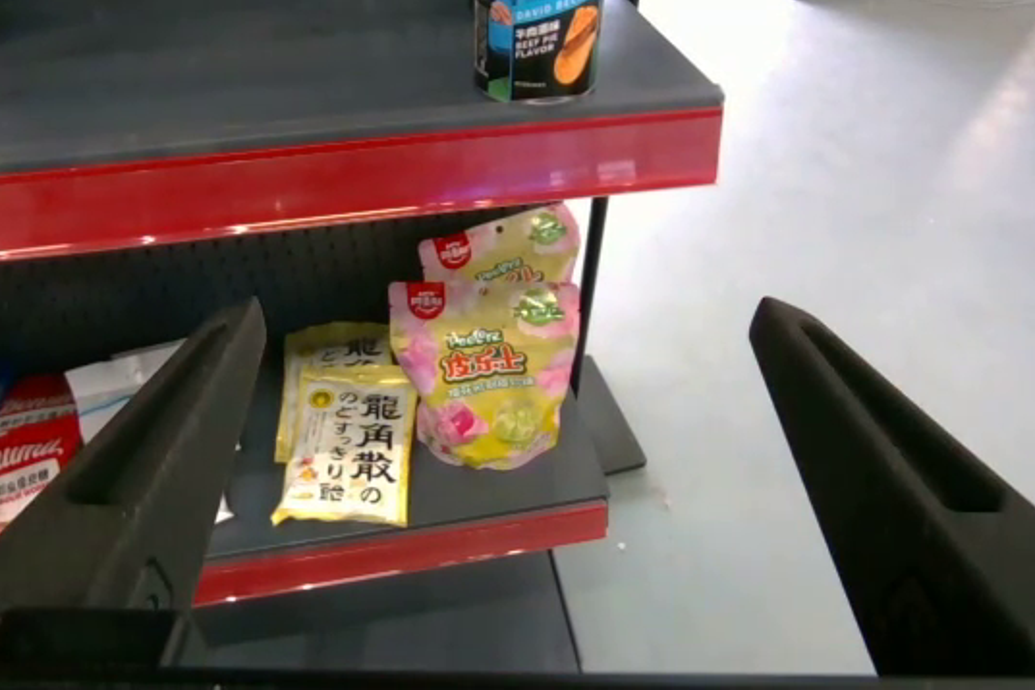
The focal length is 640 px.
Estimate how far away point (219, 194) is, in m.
0.313
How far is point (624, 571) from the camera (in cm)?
113.6
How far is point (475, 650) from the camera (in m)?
0.937
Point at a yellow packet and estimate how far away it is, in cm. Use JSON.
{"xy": [348, 468], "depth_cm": 65.2}
